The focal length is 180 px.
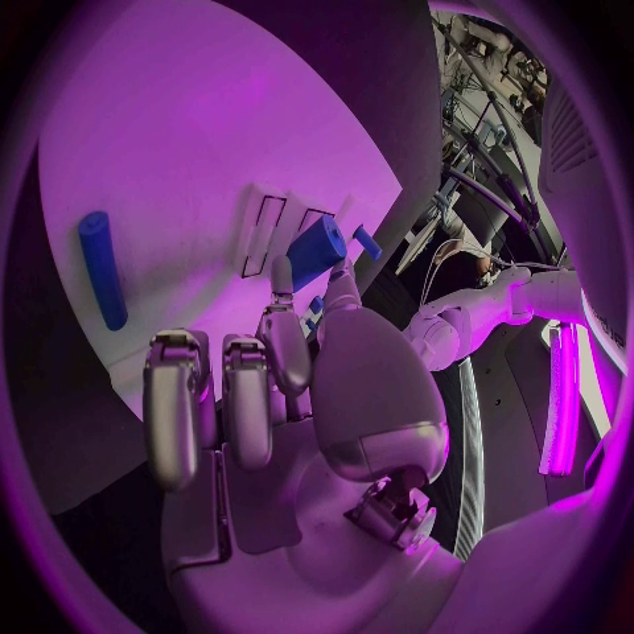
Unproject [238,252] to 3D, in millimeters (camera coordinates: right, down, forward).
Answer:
(-55, -38, 123)

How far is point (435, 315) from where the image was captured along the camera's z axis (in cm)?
30.7

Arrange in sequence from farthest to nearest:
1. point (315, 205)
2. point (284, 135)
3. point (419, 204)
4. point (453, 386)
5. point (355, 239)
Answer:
point (453, 386), point (419, 204), point (355, 239), point (315, 205), point (284, 135)

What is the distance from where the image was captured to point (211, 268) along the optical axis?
11.5cm

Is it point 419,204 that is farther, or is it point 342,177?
point 419,204

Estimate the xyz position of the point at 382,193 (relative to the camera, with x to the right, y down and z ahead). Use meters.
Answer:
(0.103, -0.143, 0.225)

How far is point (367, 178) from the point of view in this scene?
0.176m

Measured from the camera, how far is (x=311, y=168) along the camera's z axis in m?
0.117

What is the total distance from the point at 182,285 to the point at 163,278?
1.7 cm

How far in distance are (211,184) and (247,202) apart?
0.091 feet

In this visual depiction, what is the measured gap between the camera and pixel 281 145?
89 millimetres

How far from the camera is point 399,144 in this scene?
16.9cm

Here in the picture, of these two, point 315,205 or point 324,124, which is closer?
point 324,124

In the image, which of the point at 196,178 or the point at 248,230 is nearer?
the point at 196,178

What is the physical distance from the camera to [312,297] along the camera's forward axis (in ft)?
0.959

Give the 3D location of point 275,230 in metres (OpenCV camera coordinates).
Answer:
(-0.026, -0.049, 0.120)

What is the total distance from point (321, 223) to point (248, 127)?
7.3cm

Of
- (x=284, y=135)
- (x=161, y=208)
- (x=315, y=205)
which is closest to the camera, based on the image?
(x=161, y=208)

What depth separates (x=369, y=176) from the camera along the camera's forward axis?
0.573ft

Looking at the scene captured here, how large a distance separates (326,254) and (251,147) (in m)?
0.077

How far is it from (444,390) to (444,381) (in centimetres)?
12.4

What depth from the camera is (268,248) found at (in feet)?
0.423

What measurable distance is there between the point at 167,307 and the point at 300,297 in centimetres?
18.2
